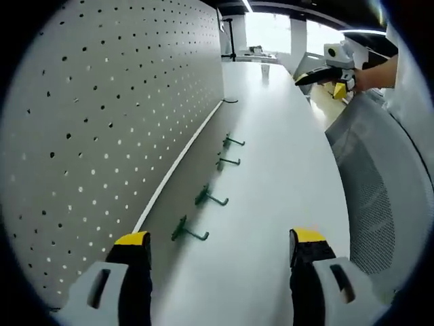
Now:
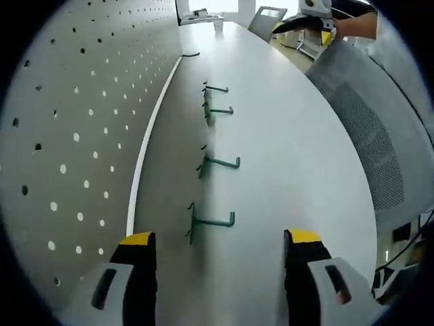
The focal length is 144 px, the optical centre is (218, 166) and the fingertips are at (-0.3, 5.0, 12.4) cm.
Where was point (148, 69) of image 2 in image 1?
[185, 109]
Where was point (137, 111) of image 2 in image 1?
[163, 155]
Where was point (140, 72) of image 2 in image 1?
[175, 109]
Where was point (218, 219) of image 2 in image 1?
[196, 232]
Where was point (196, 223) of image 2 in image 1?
[182, 230]
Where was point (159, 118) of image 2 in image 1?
[181, 164]
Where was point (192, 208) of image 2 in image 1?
[183, 220]
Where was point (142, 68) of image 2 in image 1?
[178, 105]
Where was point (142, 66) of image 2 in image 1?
[178, 102]
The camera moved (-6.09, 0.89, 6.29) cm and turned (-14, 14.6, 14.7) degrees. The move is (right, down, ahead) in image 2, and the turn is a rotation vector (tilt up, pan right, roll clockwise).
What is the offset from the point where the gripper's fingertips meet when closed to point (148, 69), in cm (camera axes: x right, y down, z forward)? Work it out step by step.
Match in image 1: (185, 109)
Lens distortion: too large to triangulate
Depth by eye ≈ 16.7 cm
Right of the camera ≈ -10.9 cm
Down from the camera ≈ -15.0 cm
From the fingertips = (right, down, depth) - fingertips = (-10.9, -15.0, 16.7) - (-0.3, 5.0, 12.4) = (-10.6, -20.0, 4.3) cm
Is that point where the fingertips would close? no
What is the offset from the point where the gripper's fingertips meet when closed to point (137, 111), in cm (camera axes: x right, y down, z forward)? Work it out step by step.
Match in image 1: (163, 155)
Lens distortion: too large to triangulate
Depth by eye ≈ 15.4 cm
Right of the camera ≈ -10.5 cm
Down from the camera ≈ -7.1 cm
From the fingertips = (right, down, depth) - fingertips = (-10.5, -7.1, 15.4) - (-0.3, 5.0, 12.4) = (-10.2, -12.1, 3.0) cm
Is that point where the fingertips would close? no
